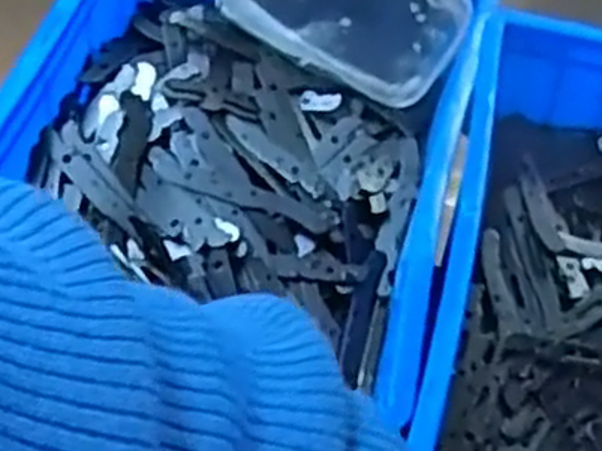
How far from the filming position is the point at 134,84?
72.9cm

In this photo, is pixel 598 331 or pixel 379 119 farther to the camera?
pixel 379 119

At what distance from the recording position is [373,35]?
0.78 metres

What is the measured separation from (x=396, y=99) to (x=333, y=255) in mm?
160

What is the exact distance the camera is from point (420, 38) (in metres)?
0.77

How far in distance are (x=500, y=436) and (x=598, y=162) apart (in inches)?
9.69

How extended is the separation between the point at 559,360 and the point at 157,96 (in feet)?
1.08

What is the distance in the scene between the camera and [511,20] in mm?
741

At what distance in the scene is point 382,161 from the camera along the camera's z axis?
0.75 meters

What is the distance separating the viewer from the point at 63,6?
69.9 cm

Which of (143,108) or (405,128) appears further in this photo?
(405,128)

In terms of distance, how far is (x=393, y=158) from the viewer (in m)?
0.76

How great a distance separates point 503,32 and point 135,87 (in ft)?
0.89

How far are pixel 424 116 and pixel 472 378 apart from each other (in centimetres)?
22.3

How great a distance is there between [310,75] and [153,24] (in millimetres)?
129

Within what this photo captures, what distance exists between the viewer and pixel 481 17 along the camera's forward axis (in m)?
0.75

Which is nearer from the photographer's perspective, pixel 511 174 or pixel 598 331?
pixel 598 331

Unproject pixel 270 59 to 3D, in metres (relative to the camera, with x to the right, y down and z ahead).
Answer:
(-0.024, -0.129, 0.786)

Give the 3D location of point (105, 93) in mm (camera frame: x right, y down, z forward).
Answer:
(-137, -92, 708)

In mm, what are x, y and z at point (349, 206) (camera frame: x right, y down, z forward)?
(34, -14, 717)

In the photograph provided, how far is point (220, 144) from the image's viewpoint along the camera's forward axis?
718 millimetres
